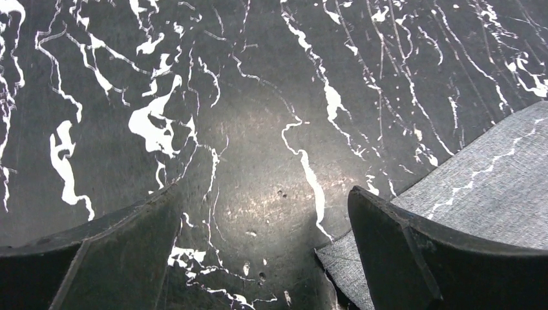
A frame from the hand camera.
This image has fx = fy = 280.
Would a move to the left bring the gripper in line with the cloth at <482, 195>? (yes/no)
No.
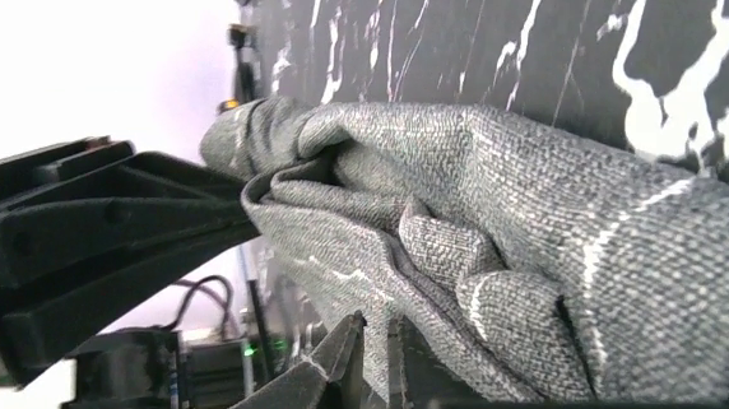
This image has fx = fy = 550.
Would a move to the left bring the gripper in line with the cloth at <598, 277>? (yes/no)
No.
